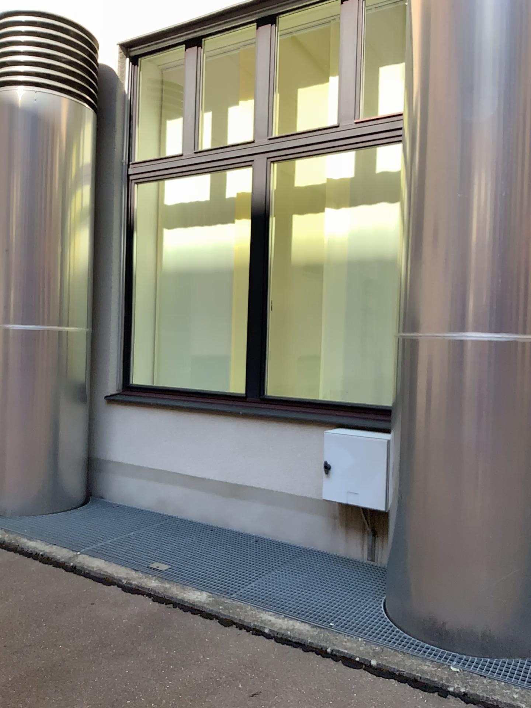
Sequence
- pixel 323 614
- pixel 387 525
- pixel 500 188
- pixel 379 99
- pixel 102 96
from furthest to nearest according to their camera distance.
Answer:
1. pixel 102 96
2. pixel 379 99
3. pixel 387 525
4. pixel 323 614
5. pixel 500 188

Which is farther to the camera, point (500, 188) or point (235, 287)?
point (235, 287)

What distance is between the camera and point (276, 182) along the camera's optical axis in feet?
15.0

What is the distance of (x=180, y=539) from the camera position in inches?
146

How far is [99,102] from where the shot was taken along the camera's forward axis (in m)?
4.62

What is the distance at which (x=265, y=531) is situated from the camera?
3.93m

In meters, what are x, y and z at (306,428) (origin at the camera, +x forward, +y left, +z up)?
(3.81, -0.26, -0.49)

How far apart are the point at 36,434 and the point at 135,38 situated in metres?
3.14

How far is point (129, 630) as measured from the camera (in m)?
2.63

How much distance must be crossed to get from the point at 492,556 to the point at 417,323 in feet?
3.32

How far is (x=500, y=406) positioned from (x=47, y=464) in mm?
3198

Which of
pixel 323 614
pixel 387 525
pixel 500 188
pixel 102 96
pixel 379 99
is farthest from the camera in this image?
pixel 102 96

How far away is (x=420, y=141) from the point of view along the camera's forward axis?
256cm

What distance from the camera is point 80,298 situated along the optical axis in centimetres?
439

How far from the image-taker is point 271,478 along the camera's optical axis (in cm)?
394

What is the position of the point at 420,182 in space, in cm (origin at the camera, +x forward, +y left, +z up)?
(257, -67, 73)

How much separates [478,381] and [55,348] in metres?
3.01

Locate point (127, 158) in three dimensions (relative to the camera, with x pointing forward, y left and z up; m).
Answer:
(4.84, 1.14, 1.59)

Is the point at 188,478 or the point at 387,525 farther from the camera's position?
the point at 188,478

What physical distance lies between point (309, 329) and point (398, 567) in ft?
6.91

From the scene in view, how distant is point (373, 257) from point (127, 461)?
2436 mm

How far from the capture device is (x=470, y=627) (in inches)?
96.3

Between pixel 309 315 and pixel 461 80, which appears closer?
pixel 461 80
